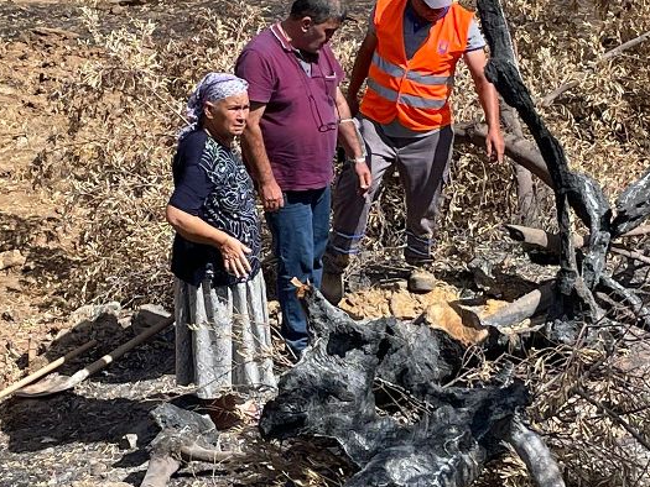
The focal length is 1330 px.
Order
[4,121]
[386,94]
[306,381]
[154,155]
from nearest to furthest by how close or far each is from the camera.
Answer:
[306,381] → [386,94] → [154,155] → [4,121]

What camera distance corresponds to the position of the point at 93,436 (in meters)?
5.86

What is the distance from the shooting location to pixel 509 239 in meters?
7.11

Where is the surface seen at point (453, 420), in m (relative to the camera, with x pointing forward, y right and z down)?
(3.64, 0.35, 0.48)

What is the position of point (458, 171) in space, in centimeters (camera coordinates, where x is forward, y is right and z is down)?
(731, 74, -40)

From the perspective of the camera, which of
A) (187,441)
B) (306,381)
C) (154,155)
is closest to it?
(306,381)

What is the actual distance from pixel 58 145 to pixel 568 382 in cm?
544

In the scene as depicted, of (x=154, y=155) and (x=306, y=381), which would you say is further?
(x=154, y=155)

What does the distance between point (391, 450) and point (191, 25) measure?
7884 millimetres

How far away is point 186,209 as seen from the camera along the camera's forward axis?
194 inches

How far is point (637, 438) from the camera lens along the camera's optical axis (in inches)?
144

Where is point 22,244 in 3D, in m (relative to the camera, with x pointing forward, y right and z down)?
(8.16, -1.86, 0.00)

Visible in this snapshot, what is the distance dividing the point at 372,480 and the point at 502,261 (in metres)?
3.54

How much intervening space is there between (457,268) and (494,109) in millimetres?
1129

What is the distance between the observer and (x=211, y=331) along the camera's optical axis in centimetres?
513

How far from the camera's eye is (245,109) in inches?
194

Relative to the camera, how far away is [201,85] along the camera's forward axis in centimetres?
489

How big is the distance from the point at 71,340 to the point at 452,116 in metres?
2.31

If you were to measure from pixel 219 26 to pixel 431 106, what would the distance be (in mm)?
1982

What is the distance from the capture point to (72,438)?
591cm

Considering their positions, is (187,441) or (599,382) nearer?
(599,382)

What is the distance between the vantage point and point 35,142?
9793 mm

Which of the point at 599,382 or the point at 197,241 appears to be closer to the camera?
the point at 599,382
